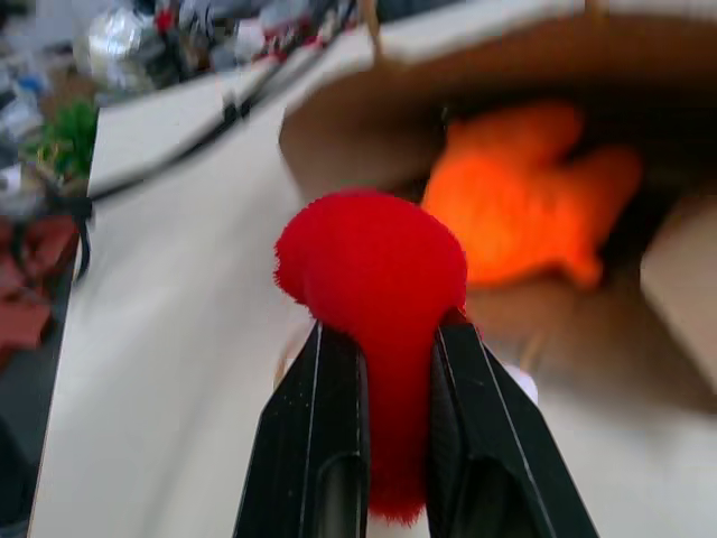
Q: Which is farther away in this picture, the spot at pixel (518, 176) or the red plush toy located at (376, 280)?
A: The spot at pixel (518, 176)
Q: How far off is the spot at pixel (370, 267) from whoever took this picture? I need it in inches.
A: 2.9 inches
Q: Not the pixel distance, the real one: how far is the spot at pixel (518, 176) from the red plush toy located at (376, 280)? I need it in inches.
A: 5.6 inches
Q: What's the depth to the spot at pixel (394, 210)? I need it in inches.
A: 3.2 inches
